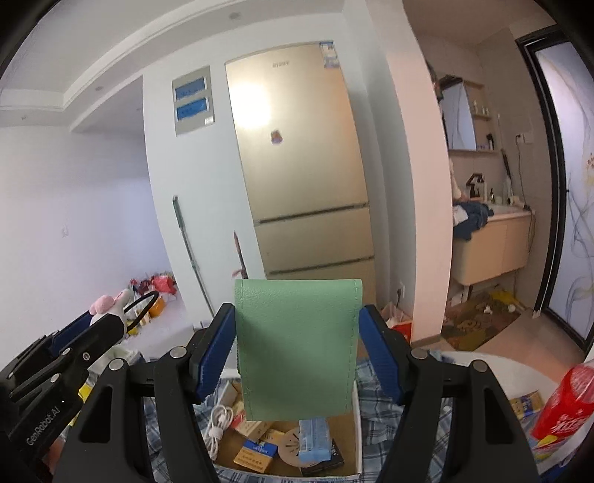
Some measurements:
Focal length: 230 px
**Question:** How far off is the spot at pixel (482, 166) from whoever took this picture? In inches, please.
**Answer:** 49.0 in

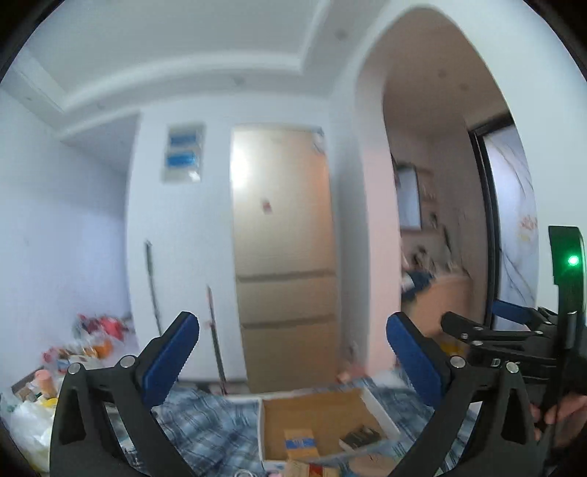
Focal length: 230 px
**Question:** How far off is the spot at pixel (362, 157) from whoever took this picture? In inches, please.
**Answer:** 51.5 in

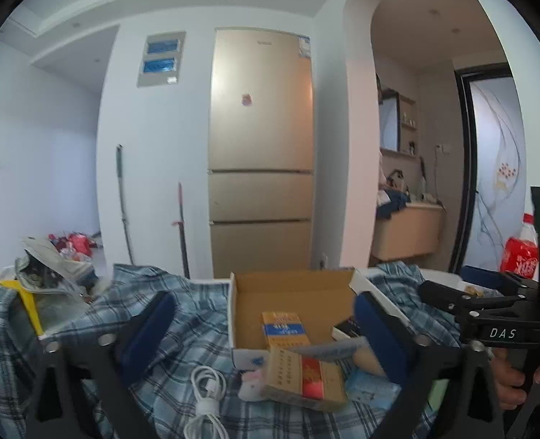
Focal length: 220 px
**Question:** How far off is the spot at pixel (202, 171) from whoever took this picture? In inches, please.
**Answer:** 57.9 in

